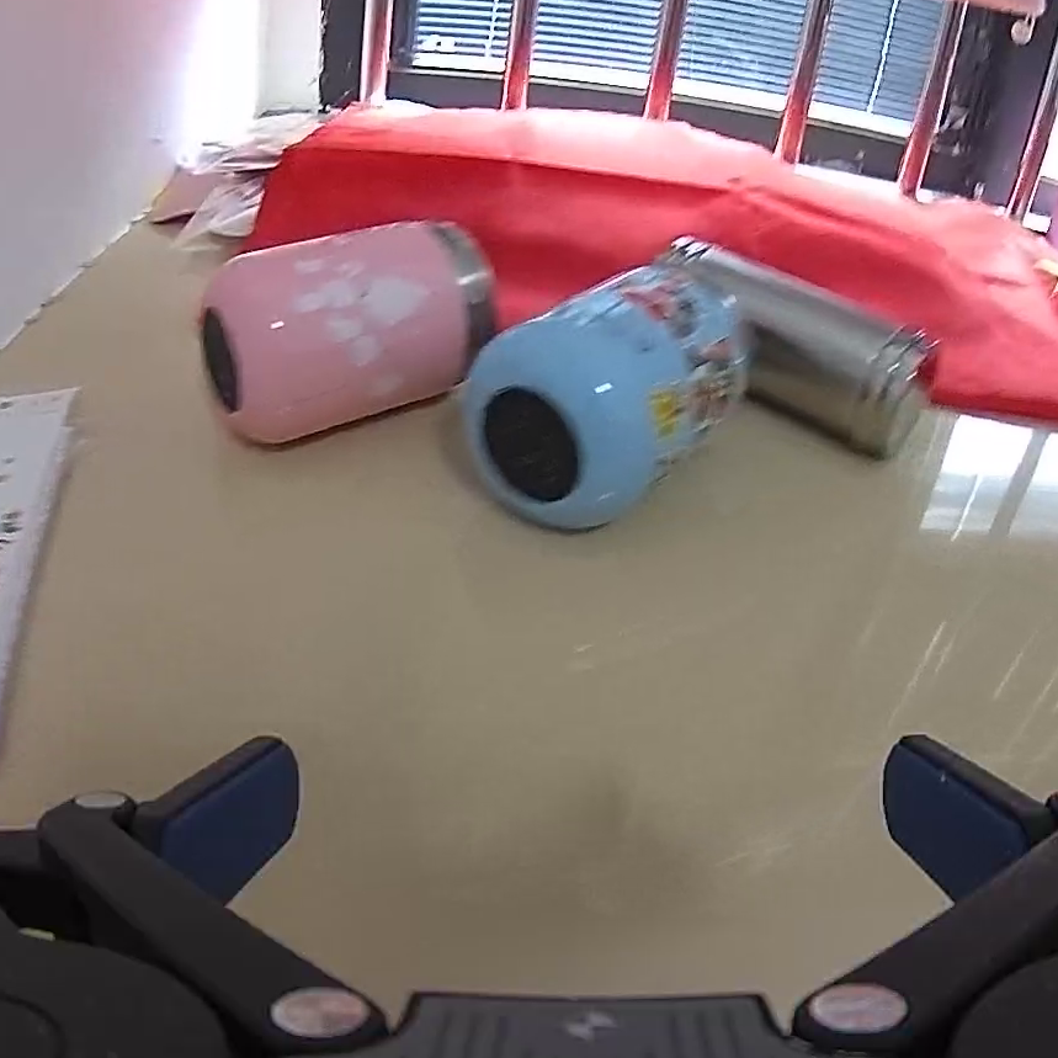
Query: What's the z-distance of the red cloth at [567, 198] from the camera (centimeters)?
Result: ~57.4 centimeters
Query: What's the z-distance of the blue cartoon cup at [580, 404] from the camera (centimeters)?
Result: ~31.5 centimeters
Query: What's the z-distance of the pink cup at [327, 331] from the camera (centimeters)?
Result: ~34.5 centimeters
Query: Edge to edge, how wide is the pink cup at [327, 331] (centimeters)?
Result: ~7.6 centimeters
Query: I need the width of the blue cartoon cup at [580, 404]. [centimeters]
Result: ~7.4 centimeters
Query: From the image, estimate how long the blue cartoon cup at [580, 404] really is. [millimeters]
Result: ~123 millimeters
